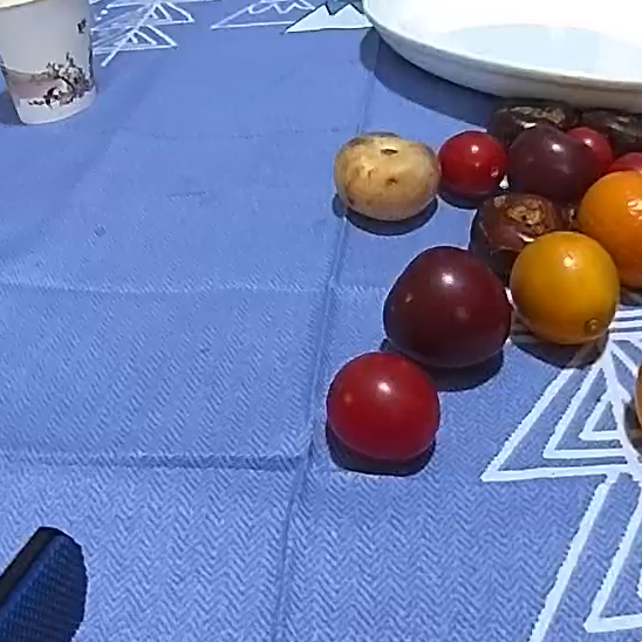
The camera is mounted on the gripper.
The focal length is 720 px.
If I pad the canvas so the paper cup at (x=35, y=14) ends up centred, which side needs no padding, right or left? Right.
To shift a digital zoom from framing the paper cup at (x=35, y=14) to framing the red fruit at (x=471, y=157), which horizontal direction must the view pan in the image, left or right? Right.
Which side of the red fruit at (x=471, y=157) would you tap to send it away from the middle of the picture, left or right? Left.
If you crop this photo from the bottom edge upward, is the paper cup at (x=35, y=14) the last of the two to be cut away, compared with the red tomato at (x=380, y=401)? Yes.
